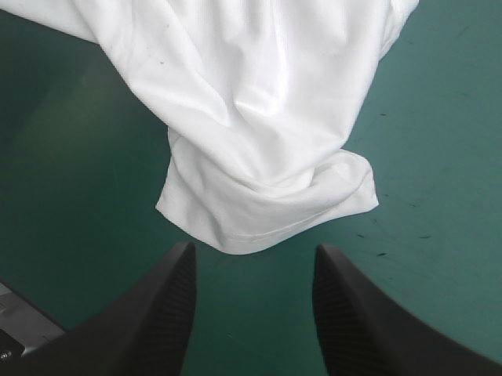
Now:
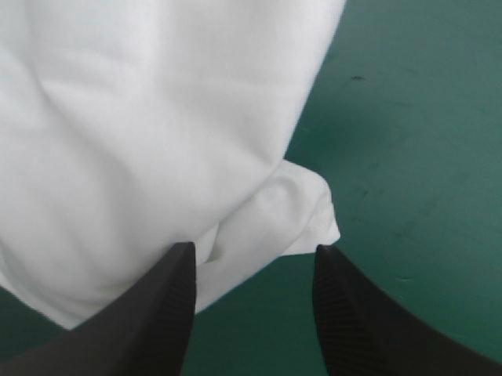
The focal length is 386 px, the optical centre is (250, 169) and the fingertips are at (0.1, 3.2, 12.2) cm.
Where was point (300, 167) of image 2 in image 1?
[354, 153]
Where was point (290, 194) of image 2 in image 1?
[351, 167]
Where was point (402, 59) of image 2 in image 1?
[405, 106]
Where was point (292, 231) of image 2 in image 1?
[352, 185]
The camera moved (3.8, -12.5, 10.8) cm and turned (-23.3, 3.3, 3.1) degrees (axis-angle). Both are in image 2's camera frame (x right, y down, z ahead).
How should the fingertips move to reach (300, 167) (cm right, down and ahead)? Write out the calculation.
In image 1: (354, 153)
Lens distortion: small
Without the rotation = (354, 153) rotated by (23.3, -3.3, -3.1) degrees = (335, -21)
Shift in y = -21 - 167 = -188 px
Pixels from centre = -21 - 169 = -190 px
Depth = (focal length * move down - pixels from centre * move ahead) / shift = (386 * (-12.5) - (-190) * 10.8) / (-188) = (-4825 - (-2052)) / (-188) = -2773 / (-188) = 14.8 cm
Right of the camera = (x - centre x) * depth / focal length = (300 - 250) * 14.8 / 386 = 1.9 cm
Down from the camera = (y - centre y) * depth / focal length = (167 - 169) * 14.8 / 386 = -0.1 cm
From the fingertips = (right, down, depth) - fingertips = (1.9, -0.1, 14.8) - (0.1, 3.2, 12.2) = (1.8, -3.3, 2.6) cm
Between the fingers? no
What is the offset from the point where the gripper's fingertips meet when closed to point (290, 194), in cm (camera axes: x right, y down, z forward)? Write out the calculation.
In image 1: (351, 167)
Lens distortion: small
Without the rotation = (351, 167) rotated by (23.3, -3.3, -3.1) degrees = (331, -4)
Shift in y = -4 - 194 = -198 px
Pixels from centre = -4 - 169 = -173 px
Depth = (focal length * move down - pixels from centre * move ahead) / shift = (386 * (-12.5) - (-173) * 10.8) / (-198) = (-4825 - (-1868.4)) / (-198) = -2956.6 / (-198) = 14.9 cm
Right of the camera = (x - centre x) * depth / focal length = (290 - 250) * 14.9 / 386 = 1.5 cm
Down from the camera = (y - centre y) * depth / focal length = (194 - 169) * 14.9 / 386 = 1.0 cm
From the fingertips = (right, down, depth) - fingertips = (1.5, 1.0, 14.9) - (0.1, 3.2, 12.2) = (1.4, -2.2, 2.7) cm
Between the fingers? no
